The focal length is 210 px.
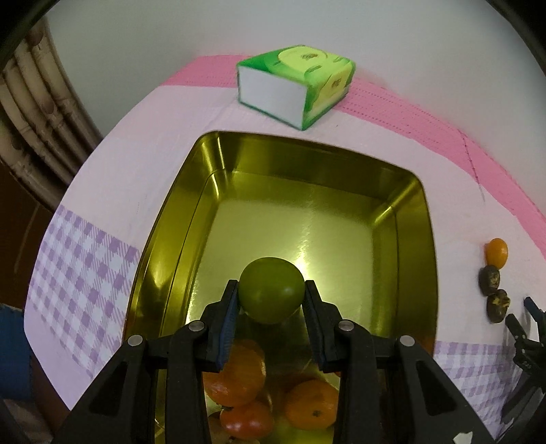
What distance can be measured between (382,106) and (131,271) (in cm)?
38.5

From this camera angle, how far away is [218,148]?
0.153m

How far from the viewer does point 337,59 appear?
192 mm

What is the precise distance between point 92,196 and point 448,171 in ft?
1.486

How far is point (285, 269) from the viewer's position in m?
0.104

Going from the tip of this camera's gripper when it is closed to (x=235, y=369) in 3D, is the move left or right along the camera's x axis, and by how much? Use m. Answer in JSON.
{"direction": "left", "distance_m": 0.019}

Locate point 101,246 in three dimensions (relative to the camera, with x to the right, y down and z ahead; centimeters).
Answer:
(-16.0, 1.3, 15.1)

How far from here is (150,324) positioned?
0.109m

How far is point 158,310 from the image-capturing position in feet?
0.392

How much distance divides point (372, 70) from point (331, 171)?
29.6 cm

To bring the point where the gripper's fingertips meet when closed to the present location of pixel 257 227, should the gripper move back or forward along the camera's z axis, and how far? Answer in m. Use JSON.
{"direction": "forward", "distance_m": 0.031}

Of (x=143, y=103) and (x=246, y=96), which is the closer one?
(x=246, y=96)

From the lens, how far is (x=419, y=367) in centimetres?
4.9

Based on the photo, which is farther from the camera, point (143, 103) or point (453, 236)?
point (143, 103)

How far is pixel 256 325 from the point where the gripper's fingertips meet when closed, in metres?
0.031

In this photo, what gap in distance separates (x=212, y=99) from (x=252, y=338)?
11.07 inches

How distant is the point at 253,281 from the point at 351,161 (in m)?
0.111

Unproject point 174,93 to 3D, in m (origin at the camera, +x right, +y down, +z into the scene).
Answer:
(-0.151, -0.215, 0.250)

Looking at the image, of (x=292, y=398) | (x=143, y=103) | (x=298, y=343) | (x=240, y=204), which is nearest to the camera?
(x=292, y=398)

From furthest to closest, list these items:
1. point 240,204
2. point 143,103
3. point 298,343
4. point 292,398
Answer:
point 143,103 > point 240,204 > point 298,343 > point 292,398

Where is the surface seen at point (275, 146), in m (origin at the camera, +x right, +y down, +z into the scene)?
(0.003, -0.063, 0.146)

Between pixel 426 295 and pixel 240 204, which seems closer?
pixel 426 295

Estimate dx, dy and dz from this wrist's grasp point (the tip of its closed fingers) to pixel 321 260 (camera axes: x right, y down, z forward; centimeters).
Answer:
(3.7, -1.4, 2.3)

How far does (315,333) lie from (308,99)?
199 mm

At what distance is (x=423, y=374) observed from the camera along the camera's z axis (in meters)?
0.046

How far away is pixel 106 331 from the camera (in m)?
0.122

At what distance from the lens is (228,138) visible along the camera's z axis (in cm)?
14.4
